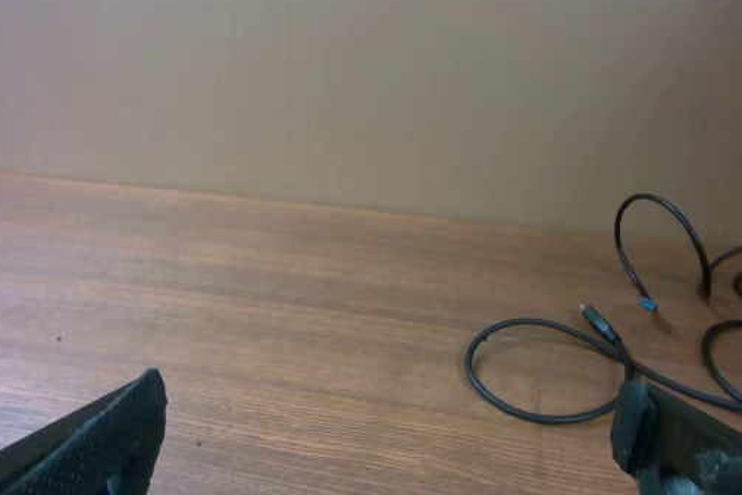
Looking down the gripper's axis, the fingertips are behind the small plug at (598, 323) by 27 centimetres.
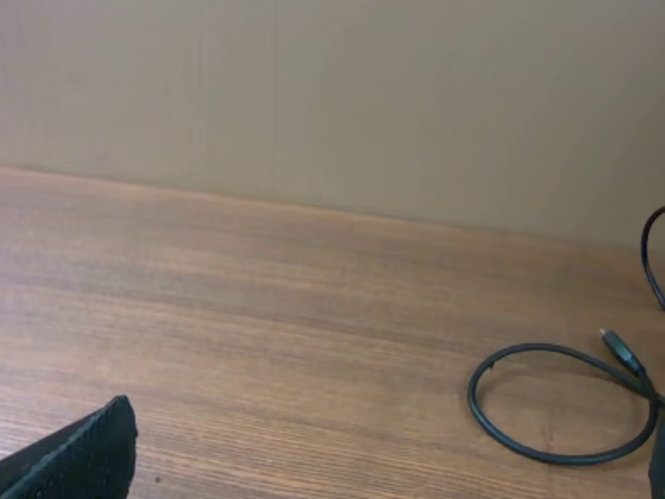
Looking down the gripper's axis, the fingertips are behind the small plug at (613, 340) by 29 centimetres.
